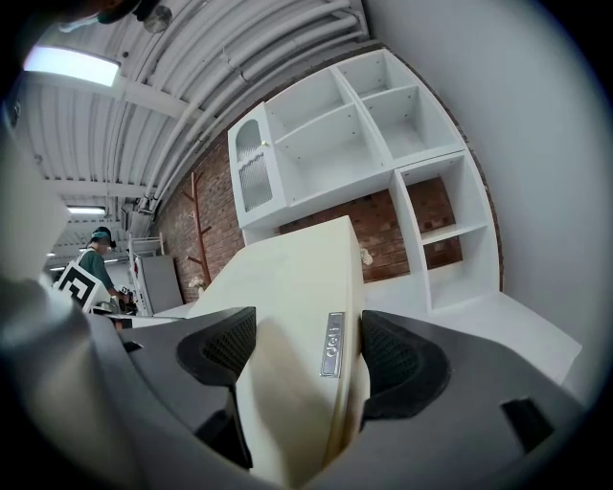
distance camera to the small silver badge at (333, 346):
6.3 centimetres
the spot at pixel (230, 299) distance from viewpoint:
12.4 centimetres
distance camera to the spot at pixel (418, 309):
42.9 centimetres
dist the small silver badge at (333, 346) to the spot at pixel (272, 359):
4.0 centimetres
